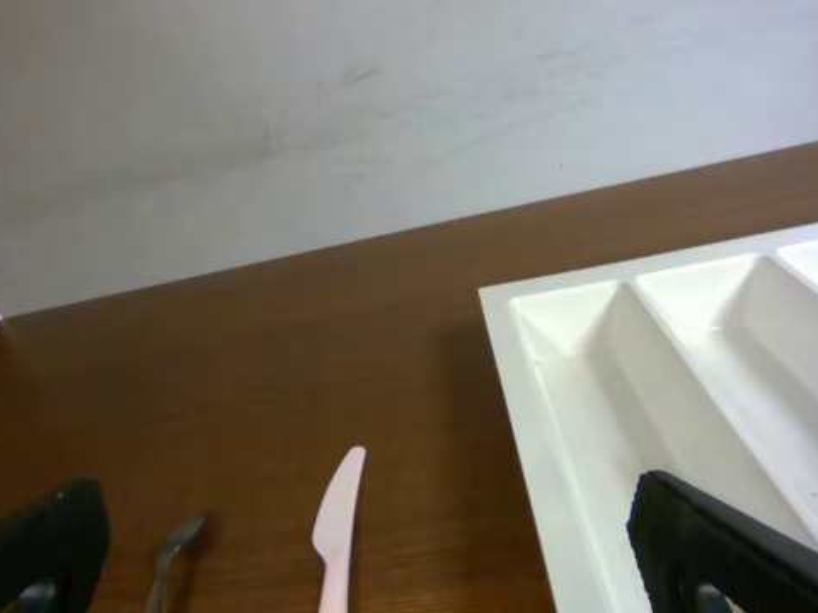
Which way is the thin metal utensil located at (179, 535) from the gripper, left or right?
left
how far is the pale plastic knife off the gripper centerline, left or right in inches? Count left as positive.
+0.9
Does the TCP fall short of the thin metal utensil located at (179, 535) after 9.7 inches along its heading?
No.
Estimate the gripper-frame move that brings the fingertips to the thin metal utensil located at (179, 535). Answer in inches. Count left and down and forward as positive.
+4.3, +7.0, +5.9
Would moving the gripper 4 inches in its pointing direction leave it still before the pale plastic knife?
Yes.
